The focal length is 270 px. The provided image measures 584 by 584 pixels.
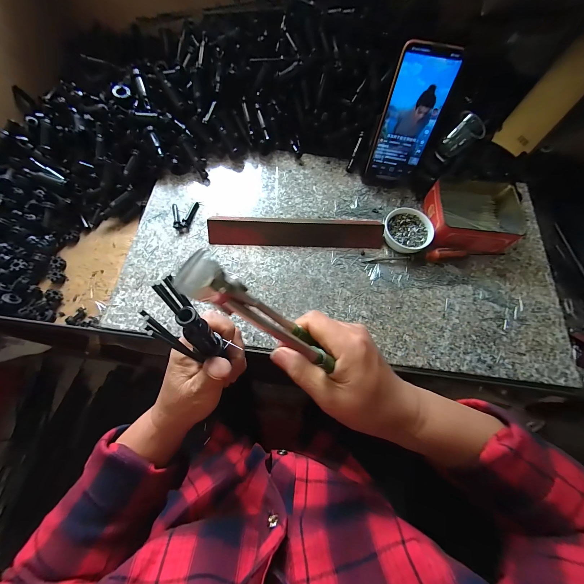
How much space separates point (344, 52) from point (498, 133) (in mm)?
313

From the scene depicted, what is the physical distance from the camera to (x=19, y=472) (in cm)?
97.0

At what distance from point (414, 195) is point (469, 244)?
4.94 inches

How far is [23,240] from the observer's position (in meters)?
0.379

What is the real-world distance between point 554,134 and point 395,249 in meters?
0.424

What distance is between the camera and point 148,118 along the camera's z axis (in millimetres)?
430

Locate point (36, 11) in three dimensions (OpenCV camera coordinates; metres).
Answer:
(-0.439, -0.482, 0.456)

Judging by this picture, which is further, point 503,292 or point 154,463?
point 503,292

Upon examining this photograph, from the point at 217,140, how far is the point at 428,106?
325 mm

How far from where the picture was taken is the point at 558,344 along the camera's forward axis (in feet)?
1.212

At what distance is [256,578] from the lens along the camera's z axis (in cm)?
17.2

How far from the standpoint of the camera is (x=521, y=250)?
1.404 ft

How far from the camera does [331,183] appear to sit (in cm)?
45.7

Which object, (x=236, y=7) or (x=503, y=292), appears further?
(x=236, y=7)

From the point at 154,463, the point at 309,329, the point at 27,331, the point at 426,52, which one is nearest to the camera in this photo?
the point at 309,329

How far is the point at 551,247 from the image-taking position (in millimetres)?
464

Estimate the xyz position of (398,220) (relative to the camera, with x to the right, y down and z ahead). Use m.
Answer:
(0.166, -0.112, 0.414)

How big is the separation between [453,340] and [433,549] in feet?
0.818

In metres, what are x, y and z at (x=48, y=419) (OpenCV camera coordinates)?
(-0.923, 0.483, 1.005)

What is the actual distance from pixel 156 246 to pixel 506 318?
52.0cm

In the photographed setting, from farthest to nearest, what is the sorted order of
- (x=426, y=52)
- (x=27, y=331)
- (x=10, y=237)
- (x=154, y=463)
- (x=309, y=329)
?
(x=27, y=331)
(x=10, y=237)
(x=426, y=52)
(x=154, y=463)
(x=309, y=329)

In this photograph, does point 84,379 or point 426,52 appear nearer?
point 426,52

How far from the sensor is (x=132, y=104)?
438 millimetres
